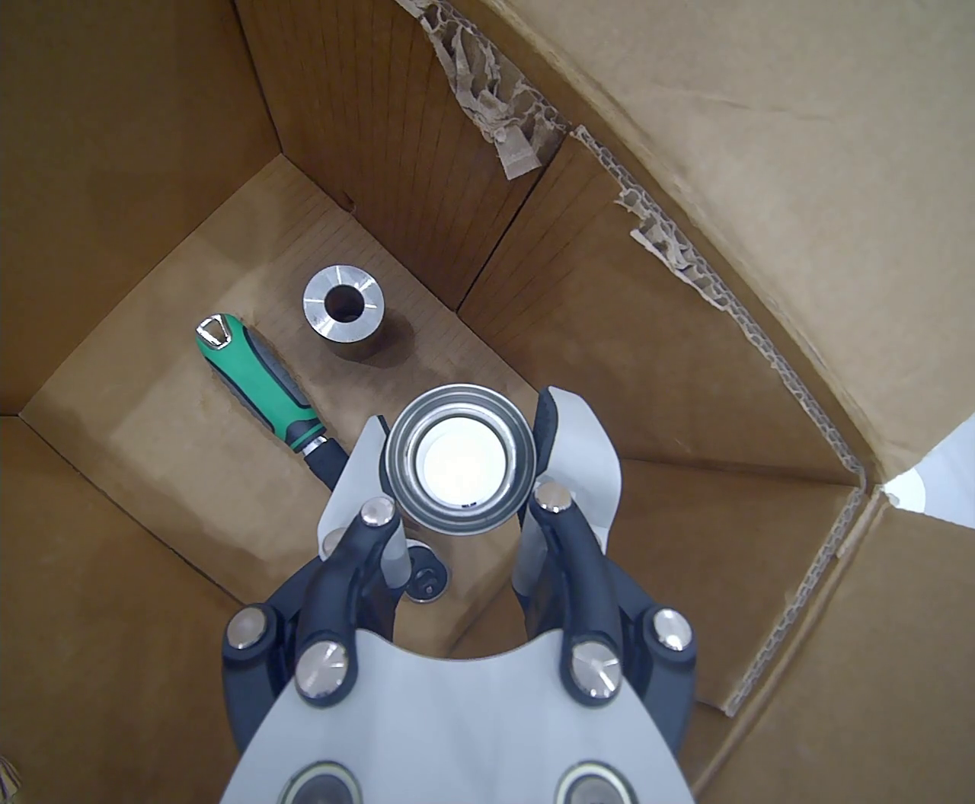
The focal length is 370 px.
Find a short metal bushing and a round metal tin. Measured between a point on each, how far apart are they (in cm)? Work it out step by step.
Short metal bushing: pixel (343, 304), depth ≈ 18.9 cm
Round metal tin: pixel (458, 460), depth ≈ 9.2 cm
Difference in the image plane ≈ 9.2 cm
Depth difference = 18.9 − 9.2 = 9.7 cm
Distance = √(difference in the image plane² + depth difference²) = √(9.2² + 9.7²) = 13.4 cm
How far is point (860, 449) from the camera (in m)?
0.109
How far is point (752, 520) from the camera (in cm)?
13.8
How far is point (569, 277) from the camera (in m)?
0.134
